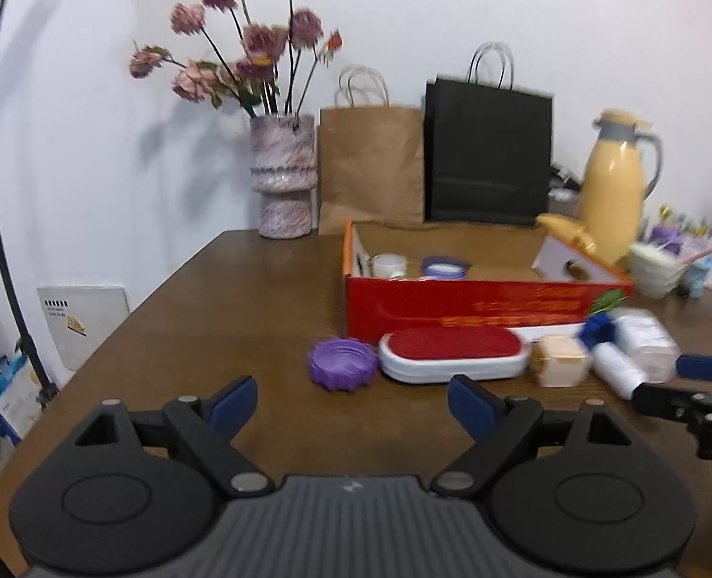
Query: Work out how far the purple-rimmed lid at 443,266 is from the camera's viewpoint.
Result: approx. 500 mm
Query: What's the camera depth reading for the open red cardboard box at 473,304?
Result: approx. 310 mm
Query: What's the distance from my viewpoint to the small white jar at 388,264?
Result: approx. 472 mm
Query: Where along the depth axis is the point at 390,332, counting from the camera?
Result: approx. 319 mm
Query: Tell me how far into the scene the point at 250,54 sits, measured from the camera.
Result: approx. 440 mm
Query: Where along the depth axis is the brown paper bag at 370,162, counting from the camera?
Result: approx. 651 mm
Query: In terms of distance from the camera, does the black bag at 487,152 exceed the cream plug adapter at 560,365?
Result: yes
